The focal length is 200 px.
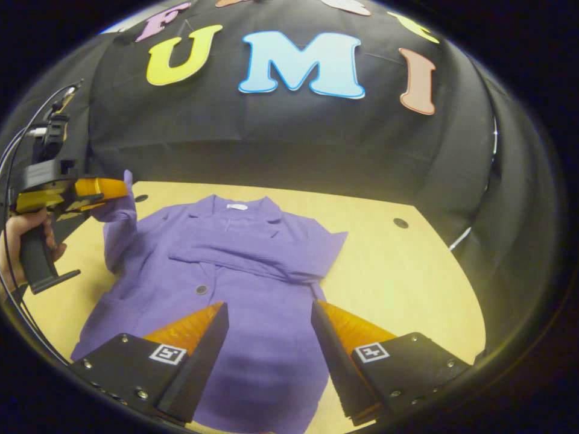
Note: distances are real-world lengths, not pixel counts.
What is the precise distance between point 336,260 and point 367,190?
355 millimetres

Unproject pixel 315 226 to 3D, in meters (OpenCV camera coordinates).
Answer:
(0.061, 0.024, 0.441)

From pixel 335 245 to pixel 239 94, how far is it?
520mm

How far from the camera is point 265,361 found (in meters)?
0.179

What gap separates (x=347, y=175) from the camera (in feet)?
1.902

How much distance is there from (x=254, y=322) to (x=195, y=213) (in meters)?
0.340

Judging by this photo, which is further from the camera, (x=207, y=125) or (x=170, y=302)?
(x=207, y=125)

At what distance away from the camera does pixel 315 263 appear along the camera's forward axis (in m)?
0.291

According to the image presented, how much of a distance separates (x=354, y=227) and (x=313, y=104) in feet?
1.272

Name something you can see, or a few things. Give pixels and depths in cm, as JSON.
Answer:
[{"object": "garment", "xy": [220, 283], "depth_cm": 27.7}, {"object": "table", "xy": [401, 271], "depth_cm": 34.4}]

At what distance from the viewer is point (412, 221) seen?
525mm

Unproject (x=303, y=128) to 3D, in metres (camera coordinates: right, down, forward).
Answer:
(0.043, -0.282, 0.492)

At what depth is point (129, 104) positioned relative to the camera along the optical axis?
0.437 m

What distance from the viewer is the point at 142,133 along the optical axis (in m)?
0.505

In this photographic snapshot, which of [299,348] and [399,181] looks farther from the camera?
[399,181]

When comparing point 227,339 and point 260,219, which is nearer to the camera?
point 227,339

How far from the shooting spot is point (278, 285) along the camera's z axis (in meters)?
0.290

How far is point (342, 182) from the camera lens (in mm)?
597
